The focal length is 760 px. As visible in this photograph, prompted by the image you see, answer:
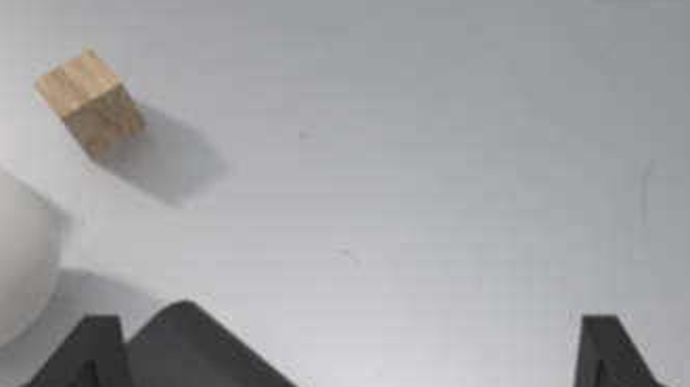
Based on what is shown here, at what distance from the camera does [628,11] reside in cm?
32.1

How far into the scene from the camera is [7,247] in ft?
0.80

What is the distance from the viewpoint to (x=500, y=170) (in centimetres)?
28.6

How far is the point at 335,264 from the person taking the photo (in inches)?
10.85

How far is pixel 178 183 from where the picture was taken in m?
0.31

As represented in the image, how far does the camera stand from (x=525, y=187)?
0.28 m

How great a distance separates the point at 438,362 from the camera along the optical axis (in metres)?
0.25

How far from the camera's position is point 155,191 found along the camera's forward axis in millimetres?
309
